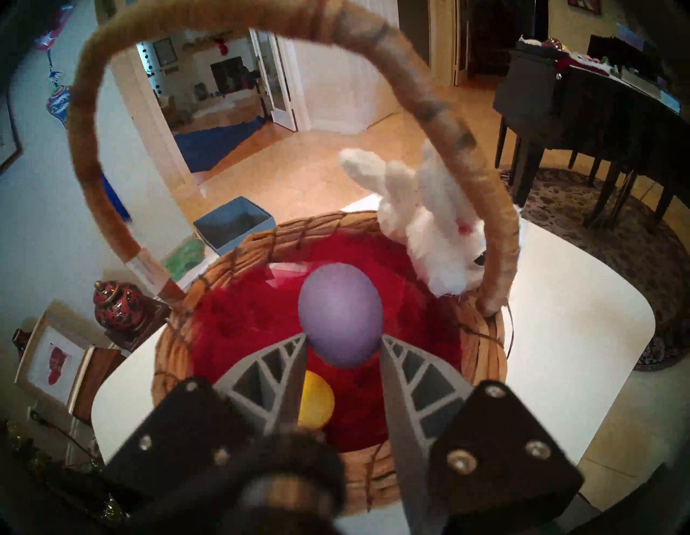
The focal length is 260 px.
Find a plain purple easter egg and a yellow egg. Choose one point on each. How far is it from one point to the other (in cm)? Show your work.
Plain purple easter egg: at (341, 315), depth: about 11.7 cm
Yellow egg: at (315, 405), depth: about 13.0 cm
Offset in the image plane: about 5.1 cm
Depth offset = 13.0 - 11.7 = 1.3 cm
Total distance = sqrt(offset in the image plane^2 + depth offset^2) = sqrt(5.1^2 + 1.3^2) = 5.3 cm
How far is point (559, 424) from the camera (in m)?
0.196
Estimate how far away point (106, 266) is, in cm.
102.3
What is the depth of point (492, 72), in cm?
384.9
